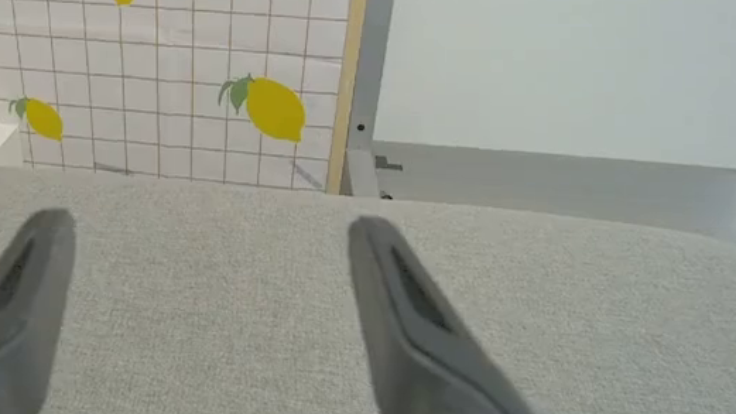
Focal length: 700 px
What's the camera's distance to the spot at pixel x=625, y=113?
About 1209 mm.
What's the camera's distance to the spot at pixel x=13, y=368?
About 78 mm.
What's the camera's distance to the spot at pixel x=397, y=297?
About 94 mm.
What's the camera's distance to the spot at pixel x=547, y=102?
About 1190 mm.
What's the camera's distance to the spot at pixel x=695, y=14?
About 1133 mm.
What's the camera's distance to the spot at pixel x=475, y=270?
About 415 mm.
